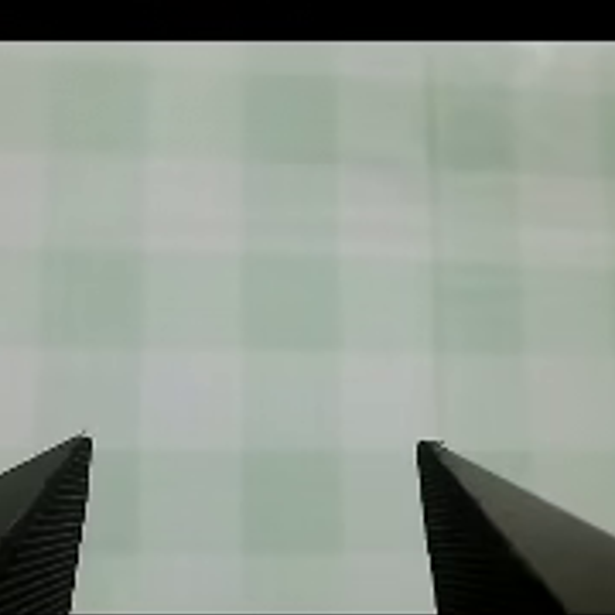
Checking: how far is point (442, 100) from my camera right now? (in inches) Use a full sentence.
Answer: Point (442, 100) appears at a camera distance of 14.4 inches.
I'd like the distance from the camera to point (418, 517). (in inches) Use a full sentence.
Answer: The estimated depth of point (418, 517) from the camera is 12.8 inches.
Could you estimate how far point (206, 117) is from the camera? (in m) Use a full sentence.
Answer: Point (206, 117) is at a depth of 0.343 meters.
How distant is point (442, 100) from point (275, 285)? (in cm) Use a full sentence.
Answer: The real-world distance between point (275, 285) and point (442, 100) is approximately 11.3 centimeters.
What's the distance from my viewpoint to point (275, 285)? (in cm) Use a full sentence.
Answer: Along the camera's viewing axis, point (275, 285) is 33.3 centimeters out.
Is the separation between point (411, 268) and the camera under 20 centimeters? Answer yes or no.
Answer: no
